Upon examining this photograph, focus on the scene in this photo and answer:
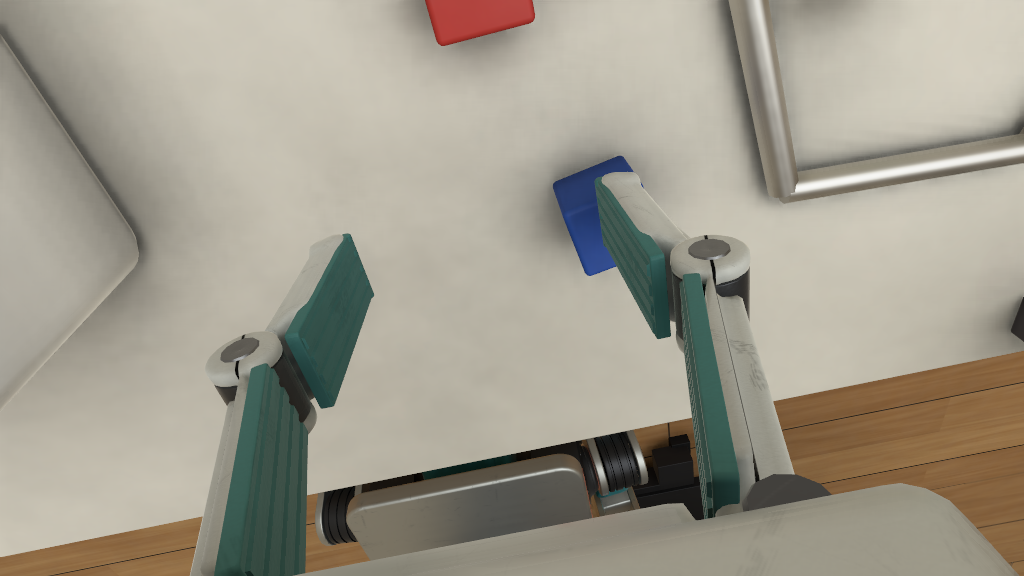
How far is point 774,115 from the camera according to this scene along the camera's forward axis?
0.664ft

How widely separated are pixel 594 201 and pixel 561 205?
0.043 ft

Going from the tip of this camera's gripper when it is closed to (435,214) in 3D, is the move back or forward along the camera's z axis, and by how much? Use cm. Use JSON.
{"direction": "forward", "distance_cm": 5.5}

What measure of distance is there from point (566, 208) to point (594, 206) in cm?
1.0

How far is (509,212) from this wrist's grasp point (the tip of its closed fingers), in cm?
6.2

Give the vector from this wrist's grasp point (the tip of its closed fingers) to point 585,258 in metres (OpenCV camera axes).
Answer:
(0.037, -0.002, 0.037)

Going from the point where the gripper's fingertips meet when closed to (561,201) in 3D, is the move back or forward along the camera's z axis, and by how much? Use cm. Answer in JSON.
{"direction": "forward", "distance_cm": 3.4}

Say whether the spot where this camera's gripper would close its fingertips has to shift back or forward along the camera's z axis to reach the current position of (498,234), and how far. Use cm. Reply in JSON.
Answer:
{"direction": "forward", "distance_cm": 6.2}

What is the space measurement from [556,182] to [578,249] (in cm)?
3.1

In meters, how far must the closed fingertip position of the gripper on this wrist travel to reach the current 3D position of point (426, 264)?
0.07

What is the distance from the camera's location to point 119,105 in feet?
0.64

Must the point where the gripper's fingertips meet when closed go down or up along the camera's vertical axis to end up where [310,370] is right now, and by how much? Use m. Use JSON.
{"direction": "down", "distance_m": 0.029}

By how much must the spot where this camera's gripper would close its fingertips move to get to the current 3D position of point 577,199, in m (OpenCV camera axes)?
(0.034, -0.024, 0.030)

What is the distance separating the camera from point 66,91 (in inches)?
7.51

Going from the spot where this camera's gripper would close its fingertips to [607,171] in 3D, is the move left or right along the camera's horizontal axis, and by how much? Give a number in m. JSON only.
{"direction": "right", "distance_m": 0.046}

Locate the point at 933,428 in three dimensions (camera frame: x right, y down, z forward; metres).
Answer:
(1.176, 0.392, 1.556)

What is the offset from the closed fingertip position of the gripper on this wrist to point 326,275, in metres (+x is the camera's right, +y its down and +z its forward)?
(-0.042, 0.005, -0.015)

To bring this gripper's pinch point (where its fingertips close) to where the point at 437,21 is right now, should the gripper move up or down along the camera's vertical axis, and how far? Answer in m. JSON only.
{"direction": "up", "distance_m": 0.068}

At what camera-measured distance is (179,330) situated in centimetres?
24.8

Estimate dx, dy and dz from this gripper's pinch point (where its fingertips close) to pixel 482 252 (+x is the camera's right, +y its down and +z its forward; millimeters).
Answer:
(-3, -7, 66)
